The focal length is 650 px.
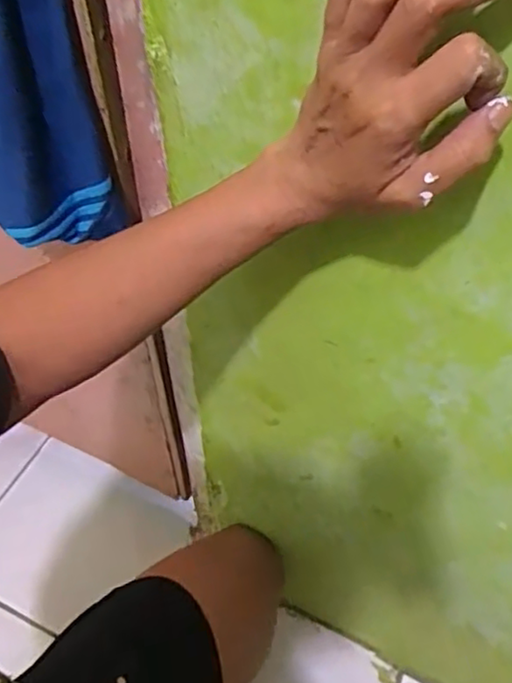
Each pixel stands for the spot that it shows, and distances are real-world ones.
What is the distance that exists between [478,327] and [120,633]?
0.478 metres

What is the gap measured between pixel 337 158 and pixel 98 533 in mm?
803

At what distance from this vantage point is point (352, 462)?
59.5cm

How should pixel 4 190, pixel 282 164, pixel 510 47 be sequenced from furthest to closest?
pixel 4 190 → pixel 282 164 → pixel 510 47

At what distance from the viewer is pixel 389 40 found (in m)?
0.242

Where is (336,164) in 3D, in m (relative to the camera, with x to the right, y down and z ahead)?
(0.038, -0.084, 0.298)

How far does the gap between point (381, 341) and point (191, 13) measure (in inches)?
9.73

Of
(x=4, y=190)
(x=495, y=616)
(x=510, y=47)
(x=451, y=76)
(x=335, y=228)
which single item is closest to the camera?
(x=451, y=76)

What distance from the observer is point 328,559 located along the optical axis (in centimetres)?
77.4

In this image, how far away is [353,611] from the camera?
84.6 cm

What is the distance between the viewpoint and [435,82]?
239 mm

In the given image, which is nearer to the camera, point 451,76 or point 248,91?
point 451,76

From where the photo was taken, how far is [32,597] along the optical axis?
37.52 inches

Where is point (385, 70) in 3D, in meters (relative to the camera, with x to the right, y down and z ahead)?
(0.053, -0.111, 0.251)

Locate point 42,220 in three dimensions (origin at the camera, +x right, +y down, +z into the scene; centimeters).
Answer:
(-16.0, -9.2, 48.4)

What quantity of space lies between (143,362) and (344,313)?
12.20 inches

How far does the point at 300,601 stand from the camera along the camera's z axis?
2.961 feet

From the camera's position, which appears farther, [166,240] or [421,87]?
[166,240]

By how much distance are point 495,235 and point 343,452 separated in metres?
0.295

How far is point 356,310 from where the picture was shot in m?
0.439

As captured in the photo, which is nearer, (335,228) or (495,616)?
(335,228)

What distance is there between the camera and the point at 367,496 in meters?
0.621

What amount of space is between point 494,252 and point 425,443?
210 millimetres
